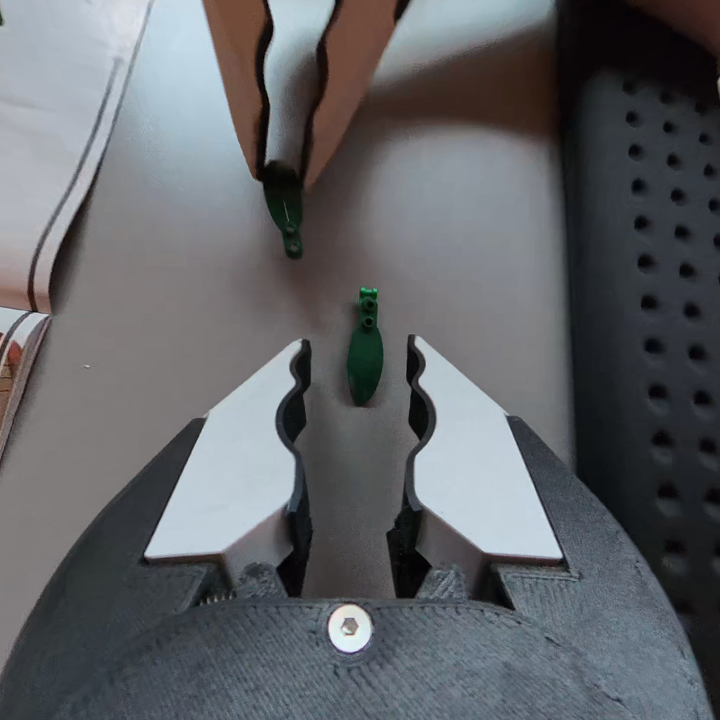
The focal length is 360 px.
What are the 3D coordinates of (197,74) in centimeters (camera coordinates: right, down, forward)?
(-8.4, -14.6, 19.4)

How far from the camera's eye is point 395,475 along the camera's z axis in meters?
0.158

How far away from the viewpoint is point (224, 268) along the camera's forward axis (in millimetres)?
170

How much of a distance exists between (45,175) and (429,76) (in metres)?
0.205

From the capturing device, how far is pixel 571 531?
0.213 feet

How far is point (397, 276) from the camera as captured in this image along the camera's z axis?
7.20 inches

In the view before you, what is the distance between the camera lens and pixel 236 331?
0.164m

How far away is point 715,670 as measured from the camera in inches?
5.35

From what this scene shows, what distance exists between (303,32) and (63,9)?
12.0 cm

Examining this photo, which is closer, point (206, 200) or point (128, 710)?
point (128, 710)

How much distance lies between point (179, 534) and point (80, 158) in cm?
19.0

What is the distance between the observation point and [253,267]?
17.3 cm

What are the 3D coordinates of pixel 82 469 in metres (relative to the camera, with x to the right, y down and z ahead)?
(-0.108, 0.043, 0.141)

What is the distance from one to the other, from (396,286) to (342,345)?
0.042m

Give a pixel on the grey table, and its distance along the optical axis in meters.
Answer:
[457, 241], 0.193 meters

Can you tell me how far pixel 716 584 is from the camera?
145mm

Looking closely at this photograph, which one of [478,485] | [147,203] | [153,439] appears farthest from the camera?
[147,203]

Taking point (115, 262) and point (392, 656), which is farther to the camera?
point (115, 262)
